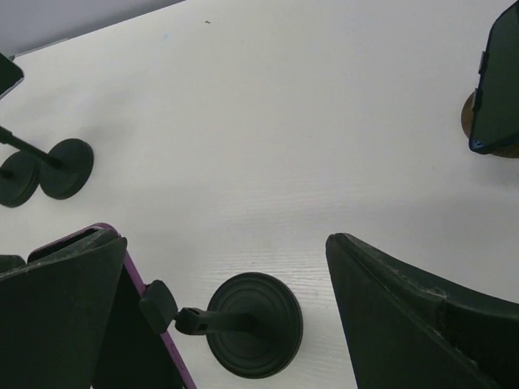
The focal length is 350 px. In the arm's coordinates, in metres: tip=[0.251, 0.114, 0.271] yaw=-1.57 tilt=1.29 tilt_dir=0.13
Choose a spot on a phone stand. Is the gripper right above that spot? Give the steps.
Phone stand: at (251, 319)
Going straight down, the gripper lands at: (331, 297)
Gap right in the image ≈ -0.084 m
Gap up in the image ≈ -0.021 m
Image right, in the arm's axes = (cos(yaw), sin(yaw)) = (cos(-1.57), sin(-1.57)) = (0.001, -1.000)
Image up, in the arm's axes = (-sin(yaw), cos(yaw)) = (1.000, 0.001)
Move = gap right * image right + gap up * image up = -0.084 * (0.001, -1.000) + (-0.021) * (1.000, 0.001) = (-0.021, 0.084) m
Goal = tip + move = (0.251, 0.114) + (-0.021, 0.084) = (0.230, 0.198) m
Length of the move = sqrt((-0.021)^2 + 0.084^2) = 0.087 m
Lined up (within 0.02 m)? 0.087 >= 0.02, so no
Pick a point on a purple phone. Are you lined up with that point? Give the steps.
Purple phone: at (140, 365)
Going straight down, the gripper lands at: (331, 297)
Gap right in the image ≈ -0.089 m
Gap up in the image ≈ -0.056 m
Image right, in the arm's axes = (cos(yaw), sin(yaw)) = (cos(-1.57), sin(-1.57)) = (0.001, -1.000)
Image up, in the arm's axes = (-sin(yaw), cos(yaw)) = (1.000, 0.001)
Move = gap right * image right + gap up * image up = -0.089 * (0.001, -1.000) + (-0.056) * (1.000, 0.001) = (-0.056, 0.089) m
Goal = tip + move = (0.251, 0.114) + (-0.056, 0.089) = (0.195, 0.203) m
Length of the move = sqrt((-0.056)^2 + 0.089^2) = 0.105 m
Lined up (within 0.02 m)? 0.105 >= 0.02, so no
